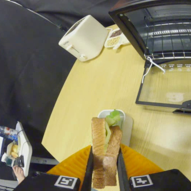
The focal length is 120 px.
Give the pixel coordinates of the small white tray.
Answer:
[127, 127]

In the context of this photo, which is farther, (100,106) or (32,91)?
(32,91)

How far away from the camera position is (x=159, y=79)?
0.250m

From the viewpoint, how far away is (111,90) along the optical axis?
340 millimetres

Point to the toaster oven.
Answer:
[186,27]

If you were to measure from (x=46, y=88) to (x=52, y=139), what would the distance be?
0.599m

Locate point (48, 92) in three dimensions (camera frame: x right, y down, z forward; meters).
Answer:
(-0.394, -0.034, 0.919)

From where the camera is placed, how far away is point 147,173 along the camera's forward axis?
2.56 inches

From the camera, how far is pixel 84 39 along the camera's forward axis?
38.3 centimetres

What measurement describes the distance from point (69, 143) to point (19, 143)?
24.00 inches

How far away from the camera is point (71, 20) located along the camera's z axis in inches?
25.06

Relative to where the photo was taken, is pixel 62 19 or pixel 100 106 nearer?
pixel 100 106

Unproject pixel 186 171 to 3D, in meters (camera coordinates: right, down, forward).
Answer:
(0.163, 0.161, 0.113)

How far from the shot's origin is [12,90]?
751 mm

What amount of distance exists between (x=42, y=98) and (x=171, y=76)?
924 millimetres

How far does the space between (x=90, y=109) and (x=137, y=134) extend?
0.585ft

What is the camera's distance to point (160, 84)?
0.242 meters

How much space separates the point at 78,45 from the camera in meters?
0.399

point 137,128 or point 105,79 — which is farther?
point 105,79

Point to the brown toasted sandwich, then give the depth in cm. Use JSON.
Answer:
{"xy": [105, 149], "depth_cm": 11.4}
